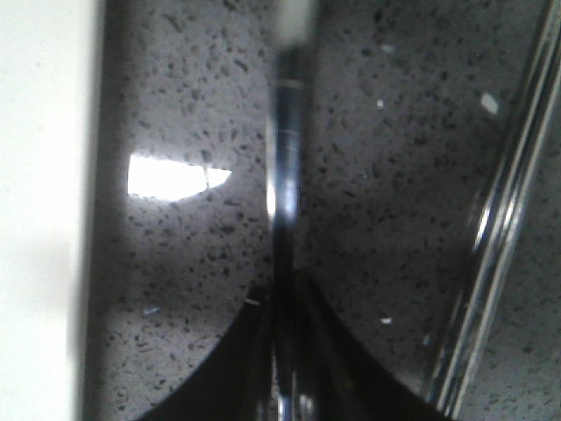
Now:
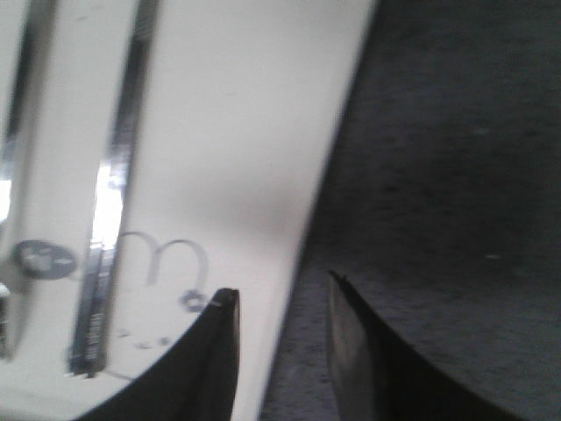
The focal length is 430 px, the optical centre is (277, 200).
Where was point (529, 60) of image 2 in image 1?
[420, 21]
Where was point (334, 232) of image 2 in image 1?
[141, 295]
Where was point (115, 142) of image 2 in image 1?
out of view
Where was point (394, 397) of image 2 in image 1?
on the gripper
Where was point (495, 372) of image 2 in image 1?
out of view
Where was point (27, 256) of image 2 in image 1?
out of view
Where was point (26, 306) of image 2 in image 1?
out of view
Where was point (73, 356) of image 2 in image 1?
out of view
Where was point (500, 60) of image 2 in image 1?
[374, 22]
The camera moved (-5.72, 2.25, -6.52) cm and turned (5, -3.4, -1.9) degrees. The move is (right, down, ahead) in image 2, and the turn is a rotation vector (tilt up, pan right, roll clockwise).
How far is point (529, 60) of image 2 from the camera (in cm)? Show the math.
Match in image 1: (420, 21)
Lens distortion: small
Corrected for the turn = (420, 21) rotated by (-5, 3.4, 1.9) degrees = (449, 65)
Disparity in x = 449 - 529 = -80 px
Pixels from centre = 449 - 277 = 172 px
Depth = (focal length · move right - pixels from centre · move ahead) / disparity = (430 · (-5.72) - 172 · (-6.52)) / (-80) = (-2459.6 - (-1121.44)) / (-80) = -1338.16 / (-80) = 16.7 cm
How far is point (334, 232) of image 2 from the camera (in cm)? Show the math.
Match in image 1: (141, 295)
Lens distortion: small
Corrected for the turn = (141, 295) rotated by (-5, 3.4, 1.9) degrees = (162, 329)
Disparity in x = 162 - 334 = -172 px
Pixels from centre = 162 - 277 = -115 px
Depth = (focal length · move right - pixels from centre · move ahead) / disparity = (430 · (-5.72) - (-115) · (-6.52)) / (-172) = (-2459.6 - 749.8) / (-172) = -3209.4 / (-172) = 18.7 cm
